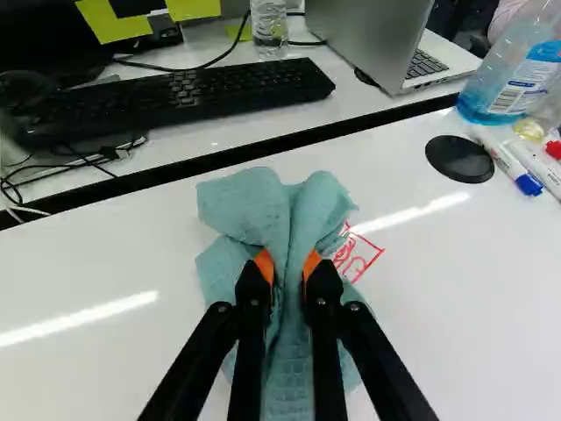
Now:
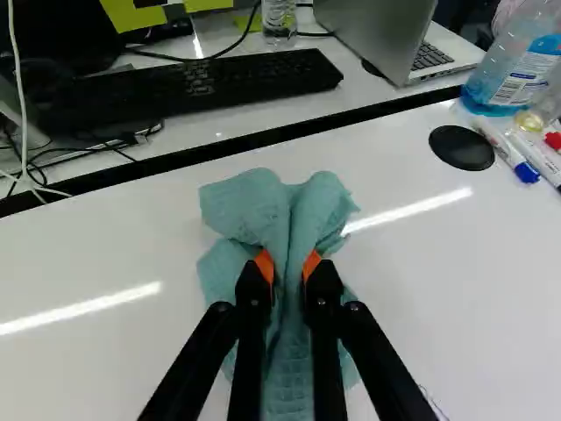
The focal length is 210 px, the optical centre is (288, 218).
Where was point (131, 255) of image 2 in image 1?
[106, 281]
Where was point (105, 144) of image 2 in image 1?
[85, 159]
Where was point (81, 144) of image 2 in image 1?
[61, 160]
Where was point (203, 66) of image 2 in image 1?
[190, 76]
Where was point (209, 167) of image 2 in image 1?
[195, 182]
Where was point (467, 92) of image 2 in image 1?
[463, 101]
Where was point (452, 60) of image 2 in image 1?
[447, 67]
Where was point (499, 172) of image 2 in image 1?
[499, 184]
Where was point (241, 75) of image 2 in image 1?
[229, 86]
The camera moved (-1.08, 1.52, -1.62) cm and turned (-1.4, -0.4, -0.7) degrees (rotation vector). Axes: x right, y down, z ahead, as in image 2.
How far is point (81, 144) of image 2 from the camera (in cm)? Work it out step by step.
Same point in image 1: (61, 160)
Lens distortion: too large to triangulate
Depth by eye ≈ 28.1 cm
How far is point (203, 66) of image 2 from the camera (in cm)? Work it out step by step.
Same point in image 1: (190, 76)
Lens distortion: small
Without the rotation = (190, 76) rotated by (1.4, 0.4, 0.7) degrees = (192, 68)
Disparity in x = 192 − 203 = -11 px
Pixels from centre = 192 − 288 = -96 px
Depth = (focal length × move right − pixels from centre × move ahead) / disparity = (210 × (-1.08) − (-96) × (-1.62)) / (-11) = (-226.8 − 155.52) / (-11) = -382.32 / (-11) = 34.8 cm
